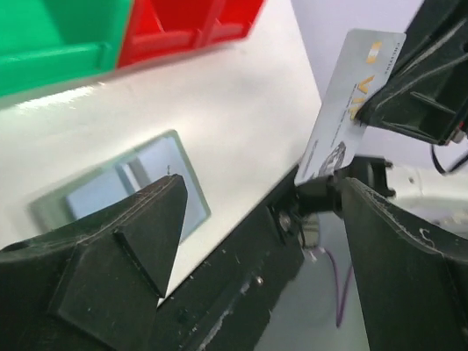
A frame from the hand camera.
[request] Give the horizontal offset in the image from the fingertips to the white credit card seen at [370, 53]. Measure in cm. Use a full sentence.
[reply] Taken left-right from the claw, the white credit card seen at [370, 53] is located 5.1 centimeters to the right.
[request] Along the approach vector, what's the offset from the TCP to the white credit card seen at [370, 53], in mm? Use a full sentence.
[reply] The white credit card seen at [370, 53] lies ahead of the gripper tips, along the gripper axis, by 58 millimeters.
